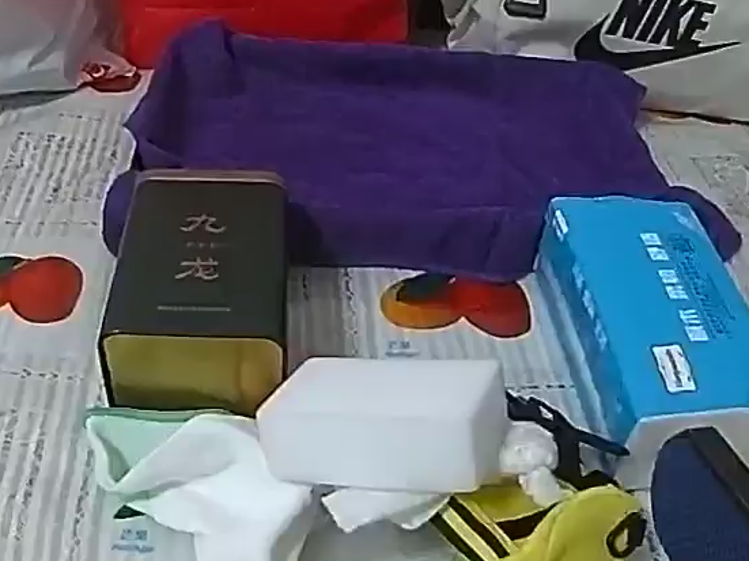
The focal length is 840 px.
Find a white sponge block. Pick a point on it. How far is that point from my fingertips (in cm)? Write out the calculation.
Where the fingertips would meet: pixel (304, 413), depth ~ 13.1 cm
White sponge block: pixel (382, 421), depth ~ 27.7 cm
Ahead = object depth - fingertip depth = 27.7 - 13.1 = 14.6 cm
Right of the fingertips ~ 2.6 cm
Down from the fingertips ~ 4.2 cm
Distance = sqrt(ahead**2 + right**2 + down**2) = sqrt(14.6**2 + 2.6**2 + 4.2**2) = 15.4 cm
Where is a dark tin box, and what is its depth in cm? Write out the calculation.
Pixel: (197, 298)
Edges: (108, 290), (287, 297)
Apparent size = sqrt((287 - 108)**2 + (297 - 290)**2) = 179 px
Physical size ~ 7.9 cm
Distance = focal length * physical size / apparent size = 840 * 7.9 / 179 = 37.1 cm
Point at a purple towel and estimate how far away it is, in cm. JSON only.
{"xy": [386, 135], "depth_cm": 58.5}
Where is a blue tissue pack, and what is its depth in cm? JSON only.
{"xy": [658, 313], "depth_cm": 36.5}
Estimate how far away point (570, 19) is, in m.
0.611
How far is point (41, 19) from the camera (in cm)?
57.0
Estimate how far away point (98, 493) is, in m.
0.340
